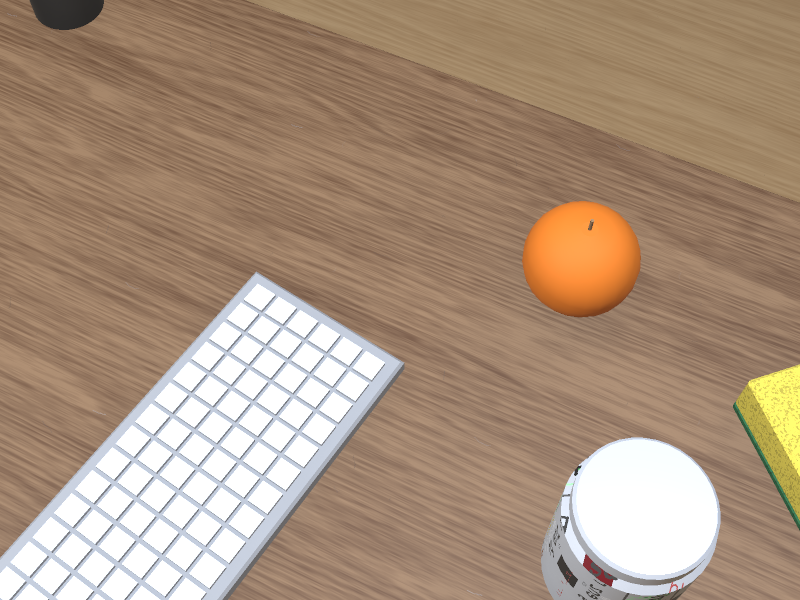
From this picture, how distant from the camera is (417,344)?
0.737 metres

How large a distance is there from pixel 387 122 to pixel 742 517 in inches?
15.85

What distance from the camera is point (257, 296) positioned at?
0.737m

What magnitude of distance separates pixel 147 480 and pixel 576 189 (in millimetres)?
387

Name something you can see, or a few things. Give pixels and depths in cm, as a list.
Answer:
- jar [631,525]: 55.2 cm

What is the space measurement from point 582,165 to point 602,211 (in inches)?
4.67

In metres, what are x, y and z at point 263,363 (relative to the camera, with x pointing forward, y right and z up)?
(0.710, -0.093, -0.043)

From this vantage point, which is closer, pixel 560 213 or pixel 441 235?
pixel 560 213

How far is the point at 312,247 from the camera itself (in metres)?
0.778

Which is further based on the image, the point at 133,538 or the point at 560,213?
the point at 560,213

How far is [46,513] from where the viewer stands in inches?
25.93

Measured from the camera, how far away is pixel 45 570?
0.637 metres

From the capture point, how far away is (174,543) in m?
0.649

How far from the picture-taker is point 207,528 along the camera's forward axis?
651mm

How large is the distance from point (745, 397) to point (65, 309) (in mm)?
478

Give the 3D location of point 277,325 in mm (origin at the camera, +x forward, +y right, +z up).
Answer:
(728, -86, -18)

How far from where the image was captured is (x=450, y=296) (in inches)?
29.82

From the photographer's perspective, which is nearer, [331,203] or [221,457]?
[221,457]
